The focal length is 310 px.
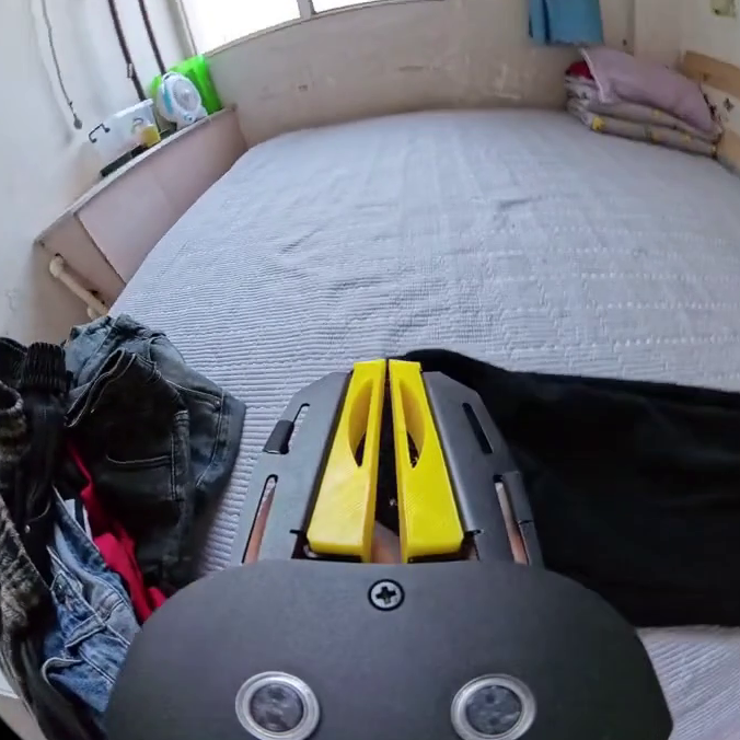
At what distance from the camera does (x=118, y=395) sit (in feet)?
0.99

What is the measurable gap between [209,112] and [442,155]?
146.1cm

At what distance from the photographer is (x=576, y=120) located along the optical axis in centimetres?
100.5

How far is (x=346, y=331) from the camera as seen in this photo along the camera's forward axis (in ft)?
1.57

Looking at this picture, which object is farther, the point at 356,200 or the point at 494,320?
the point at 356,200

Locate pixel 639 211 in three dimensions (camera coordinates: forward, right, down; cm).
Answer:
(52.2, 67.6, -39.4)

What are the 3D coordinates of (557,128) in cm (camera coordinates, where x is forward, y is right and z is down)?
(93.2, 81.0, -105.8)

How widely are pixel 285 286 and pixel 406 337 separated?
0.28m

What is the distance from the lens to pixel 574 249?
1.593ft

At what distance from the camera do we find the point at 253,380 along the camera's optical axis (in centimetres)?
46.4

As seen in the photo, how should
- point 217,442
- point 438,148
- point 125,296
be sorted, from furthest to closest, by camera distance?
point 438,148
point 125,296
point 217,442

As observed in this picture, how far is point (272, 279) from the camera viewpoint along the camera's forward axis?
1.983 feet

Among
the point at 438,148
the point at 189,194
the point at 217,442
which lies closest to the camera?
the point at 217,442

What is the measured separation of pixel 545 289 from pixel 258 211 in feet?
2.67

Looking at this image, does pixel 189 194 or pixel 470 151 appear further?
pixel 189 194

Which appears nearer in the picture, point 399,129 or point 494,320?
point 494,320

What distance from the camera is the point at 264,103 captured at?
1.36m

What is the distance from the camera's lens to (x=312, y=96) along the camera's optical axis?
1.33 metres

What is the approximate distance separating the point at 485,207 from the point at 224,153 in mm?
1594

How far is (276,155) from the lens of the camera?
3.934 ft

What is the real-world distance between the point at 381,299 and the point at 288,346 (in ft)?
0.56

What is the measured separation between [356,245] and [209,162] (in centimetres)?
135.8

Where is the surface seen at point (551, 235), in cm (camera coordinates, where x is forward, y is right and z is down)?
(52.0, 36.5, -27.0)
